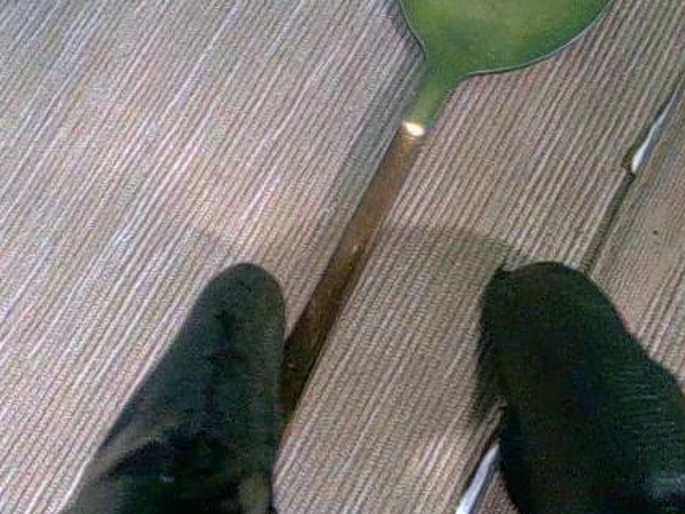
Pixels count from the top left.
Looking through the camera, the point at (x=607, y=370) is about 2.9 inches away.
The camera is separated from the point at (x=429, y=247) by 4.2 inches.
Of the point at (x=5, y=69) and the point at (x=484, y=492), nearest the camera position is the point at (x=484, y=492).
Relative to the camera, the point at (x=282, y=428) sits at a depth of 4.0 inches.
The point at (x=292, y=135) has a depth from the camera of 4.4 inches.
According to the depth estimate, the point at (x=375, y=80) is 4.4 inches from the camera.
